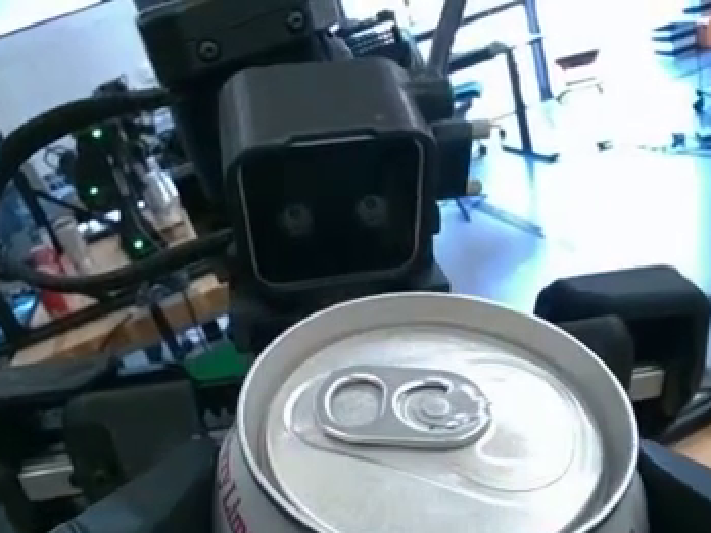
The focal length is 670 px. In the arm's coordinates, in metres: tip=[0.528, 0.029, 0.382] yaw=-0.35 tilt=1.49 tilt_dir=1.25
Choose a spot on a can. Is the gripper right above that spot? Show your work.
Can: at (430, 499)
Going straight down, the gripper lands at: (442, 478)
Gap right in the picture ~ 0.000 m
Gap up in the picture ~ -0.024 m
Picture right, in the arm's axes = (cos(yaw), sin(yaw)) = (cos(-0.35), sin(-0.35)) = (0.939, -0.343)
Picture up, in the arm's axes = (-sin(yaw), cos(yaw)) = (0.343, 0.939)
Move = gap right * picture right + gap up * picture up = 0.000 * (0.939, -0.343) + (-0.024) * (0.343, 0.939) = (-0.008, -0.023) m
Target = tip + move = (0.528, 0.029) + (-0.008, -0.023) = (0.520, 0.006) m
Distance to move = sqrt((-0.008)**2 + (-0.023)**2) = 0.024 m
Lined up (within 0.02 m)? 0.024 >= 0.02, so no
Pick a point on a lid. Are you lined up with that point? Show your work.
Lid: at (438, 442)
Going straight down, the gripper lands at: (442, 478)
Gap right in the picture ~ 0.003 m
Gap up in the picture ~ -0.017 m, after correcting for the viewing angle (in raw pixels, the point is above the landing spot)
Picture right, in the arm's axes = (cos(yaw), sin(yaw)) = (cos(-0.35), sin(-0.35)) = (0.939, -0.343)
Picture up, in the arm's axes = (-sin(yaw), cos(yaw)) = (0.343, 0.939)
Move = gap right * picture right + gap up * picture up = 0.003 * (0.939, -0.343) + (-0.017) * (0.343, 0.939) = (-0.003, -0.017) m
Target = tip + move = (0.528, 0.029) + (-0.003, -0.017) = (0.525, 0.012) m
Distance to move = sqrt((-0.003)**2 + (-0.017)**2) = 0.017 m
Lined up (within 0.02 m)? 0.017 < 0.02, so yes
